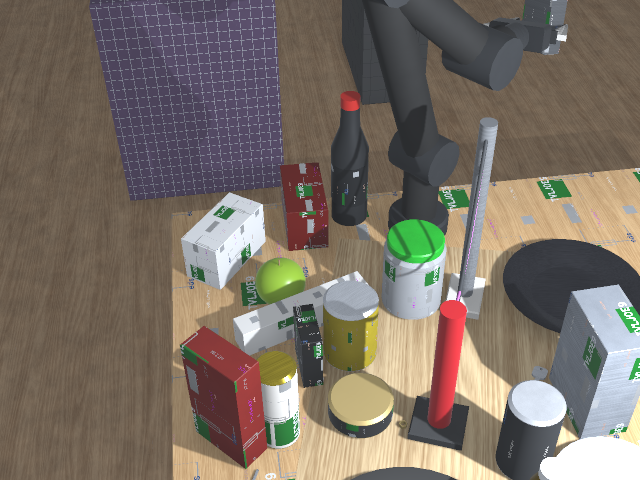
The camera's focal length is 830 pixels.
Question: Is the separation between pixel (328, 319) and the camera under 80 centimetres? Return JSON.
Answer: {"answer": false}

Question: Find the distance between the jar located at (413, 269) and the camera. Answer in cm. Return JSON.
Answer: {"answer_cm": 113.8}

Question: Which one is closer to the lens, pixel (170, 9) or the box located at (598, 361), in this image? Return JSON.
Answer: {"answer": "box located at (598, 361)"}

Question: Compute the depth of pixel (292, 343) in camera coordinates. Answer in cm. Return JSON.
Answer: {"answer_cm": 118.1}

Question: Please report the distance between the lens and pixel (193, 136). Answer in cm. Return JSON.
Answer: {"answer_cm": 251.9}

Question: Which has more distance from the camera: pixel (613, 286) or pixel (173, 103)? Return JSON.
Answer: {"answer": "pixel (173, 103)"}

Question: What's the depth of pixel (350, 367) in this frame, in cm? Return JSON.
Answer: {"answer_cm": 112.9}

